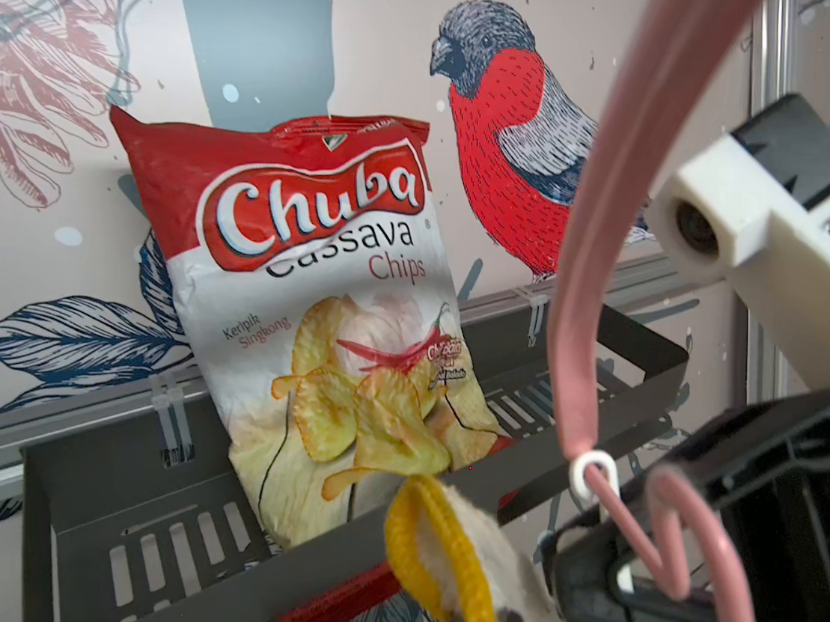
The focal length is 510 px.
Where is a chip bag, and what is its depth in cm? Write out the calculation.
Pixel: (292, 215)
Edges: (185, 333), (442, 245)
Size in the image = √((442 − 185)² + (333 − 245)²) = 272 px
Actual size ≈ 14.9 cm
Depth = focal length × actual size ÷ size in the image = 510 × 14.9 ÷ 272 = 27.9 cm
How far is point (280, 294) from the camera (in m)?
0.256
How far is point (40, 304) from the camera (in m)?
0.295
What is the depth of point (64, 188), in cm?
29.5
